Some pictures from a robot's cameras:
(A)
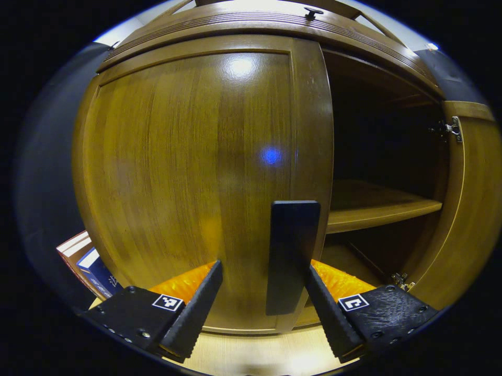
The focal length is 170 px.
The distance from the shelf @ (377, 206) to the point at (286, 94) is 19.5cm.
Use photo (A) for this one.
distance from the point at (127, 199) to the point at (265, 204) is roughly 12.5cm
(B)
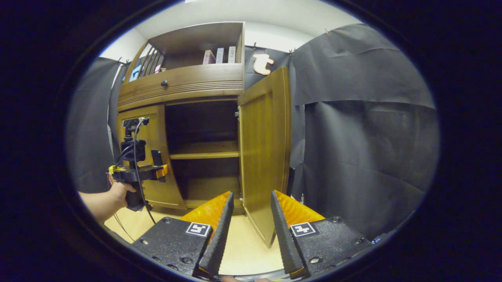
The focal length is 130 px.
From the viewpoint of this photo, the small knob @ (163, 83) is 30.7cm away.
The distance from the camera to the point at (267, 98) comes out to 19.8cm.
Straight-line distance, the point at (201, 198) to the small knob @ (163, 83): 63.3cm.
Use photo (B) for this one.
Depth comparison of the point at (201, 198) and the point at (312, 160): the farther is the point at (312, 160).
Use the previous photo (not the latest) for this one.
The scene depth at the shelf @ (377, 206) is 17.7cm.
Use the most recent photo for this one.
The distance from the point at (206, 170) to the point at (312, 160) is 80.4cm.
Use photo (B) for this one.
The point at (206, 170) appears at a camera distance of 81.3cm.
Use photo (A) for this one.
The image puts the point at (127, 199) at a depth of 12.2cm.
